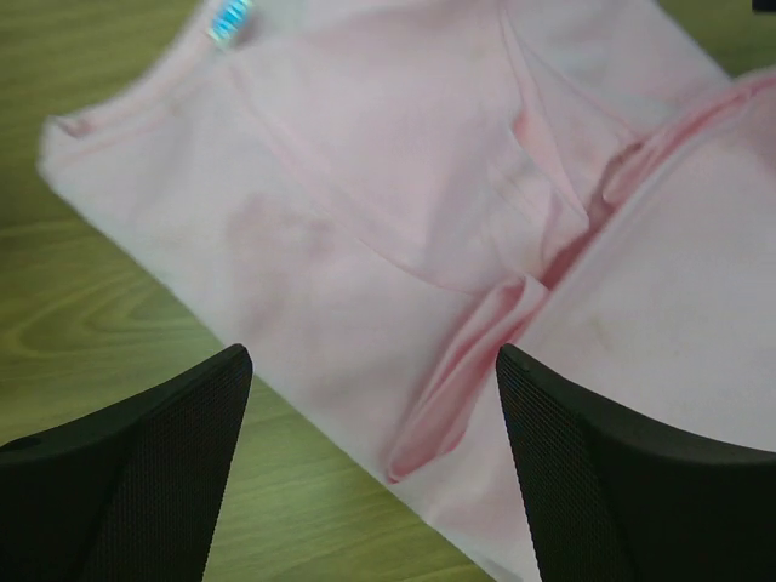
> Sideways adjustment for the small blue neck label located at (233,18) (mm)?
71 to the left
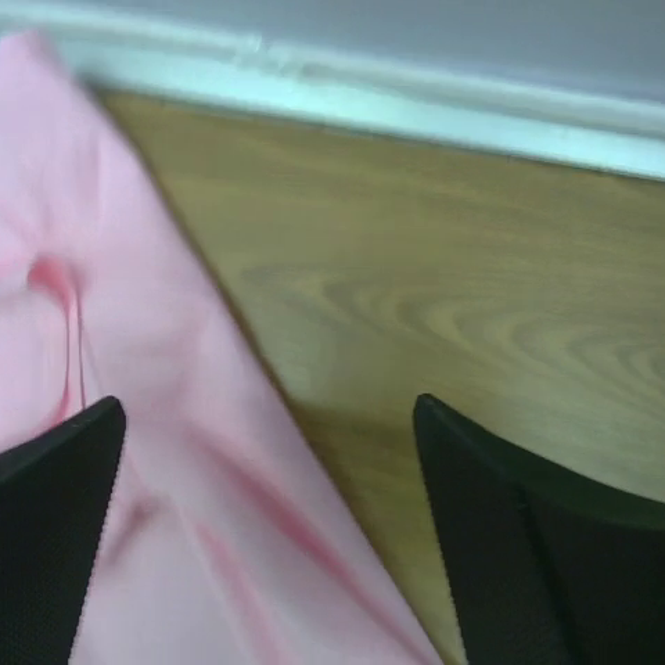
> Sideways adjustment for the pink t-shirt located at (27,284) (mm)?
103 to the left
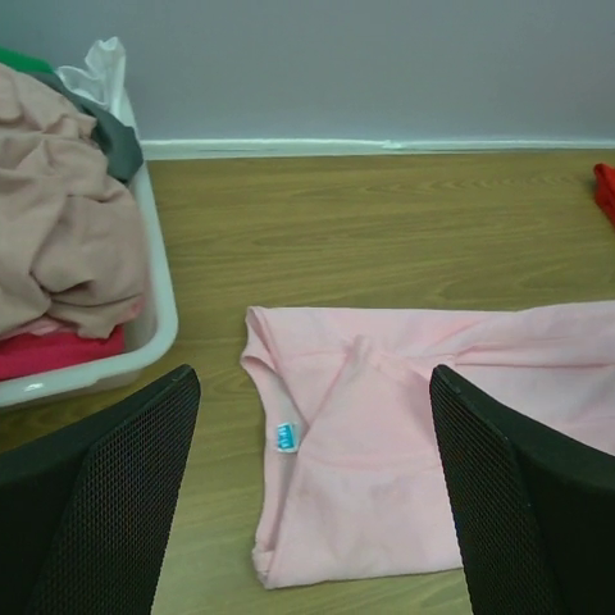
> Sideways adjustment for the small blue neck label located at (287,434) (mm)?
33 to the left
